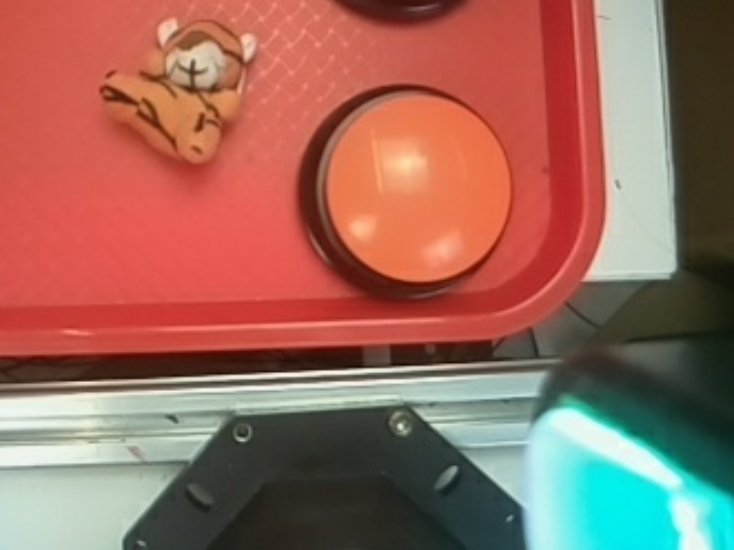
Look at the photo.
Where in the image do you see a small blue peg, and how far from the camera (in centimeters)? There isn't a small blue peg in this view.
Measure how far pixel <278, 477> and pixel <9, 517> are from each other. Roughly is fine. 11 centimeters
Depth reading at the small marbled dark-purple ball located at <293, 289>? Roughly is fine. This photo doesn't show any small marbled dark-purple ball.
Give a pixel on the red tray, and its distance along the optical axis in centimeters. <32, 267>, 28 centimeters
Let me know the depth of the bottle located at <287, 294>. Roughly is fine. I can't see the bottle here.
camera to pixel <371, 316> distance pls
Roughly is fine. 30 centimeters
